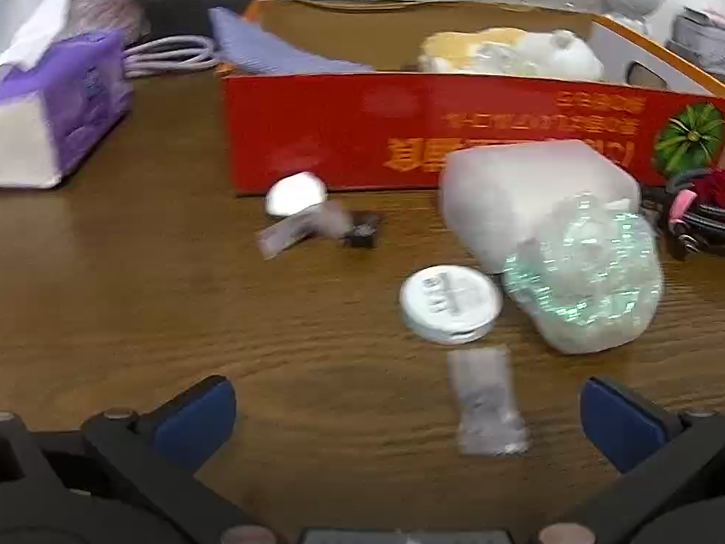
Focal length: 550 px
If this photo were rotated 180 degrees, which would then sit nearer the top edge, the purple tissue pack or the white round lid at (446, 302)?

the white round lid

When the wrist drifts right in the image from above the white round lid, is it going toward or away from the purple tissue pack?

away from

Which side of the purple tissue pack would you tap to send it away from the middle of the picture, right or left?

right

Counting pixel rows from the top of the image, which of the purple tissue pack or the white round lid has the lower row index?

the purple tissue pack

